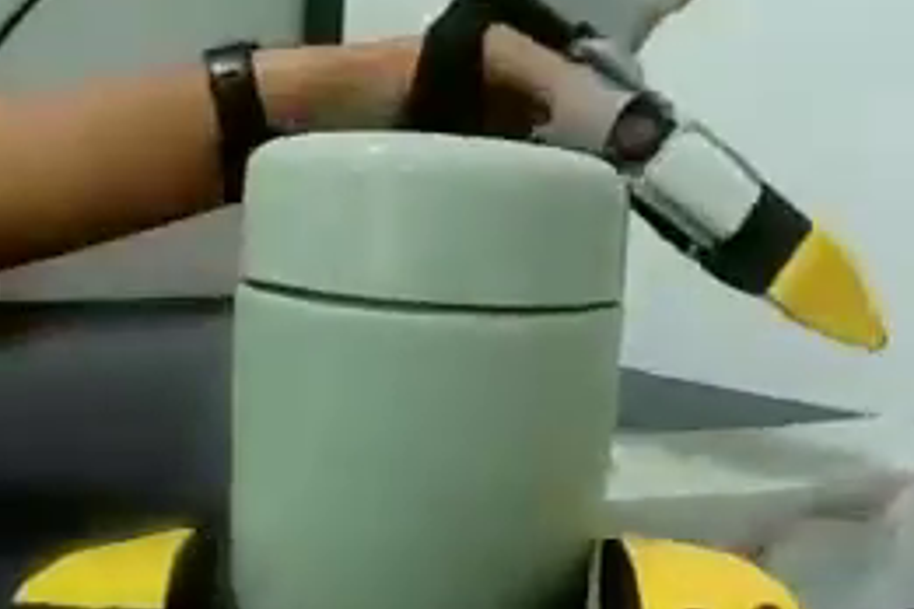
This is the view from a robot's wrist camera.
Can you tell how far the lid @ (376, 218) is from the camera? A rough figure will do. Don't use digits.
nine centimetres
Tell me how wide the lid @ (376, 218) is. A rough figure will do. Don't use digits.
two centimetres
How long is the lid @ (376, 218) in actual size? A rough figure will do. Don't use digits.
five centimetres
